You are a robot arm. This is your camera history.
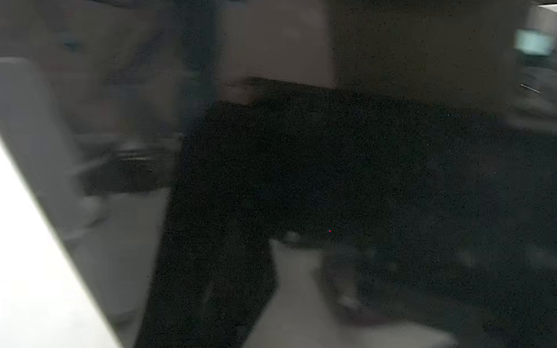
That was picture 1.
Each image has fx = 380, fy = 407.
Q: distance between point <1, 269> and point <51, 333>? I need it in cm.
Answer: Around 4.1 cm.
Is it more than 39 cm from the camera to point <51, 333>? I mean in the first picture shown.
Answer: nope
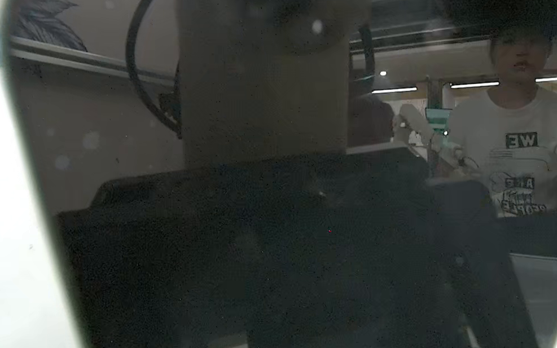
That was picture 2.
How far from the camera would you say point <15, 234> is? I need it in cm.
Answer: Approximately 26.9 cm.
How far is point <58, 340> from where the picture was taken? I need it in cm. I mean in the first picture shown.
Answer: Depth: 16.7 cm.
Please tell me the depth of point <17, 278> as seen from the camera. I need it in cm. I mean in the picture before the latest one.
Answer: Roughly 18.4 cm.
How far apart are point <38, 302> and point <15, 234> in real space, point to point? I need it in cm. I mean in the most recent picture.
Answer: I'd say 4.9 cm.
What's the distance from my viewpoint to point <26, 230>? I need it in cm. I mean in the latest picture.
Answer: About 27.0 cm from the camera.
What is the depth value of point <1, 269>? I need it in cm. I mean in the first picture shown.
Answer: It's roughly 18.7 cm from the lens.
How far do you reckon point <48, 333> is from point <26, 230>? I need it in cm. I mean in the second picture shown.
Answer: I get 6.7 cm.
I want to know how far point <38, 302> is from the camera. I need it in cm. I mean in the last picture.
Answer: I'd say 24.6 cm.
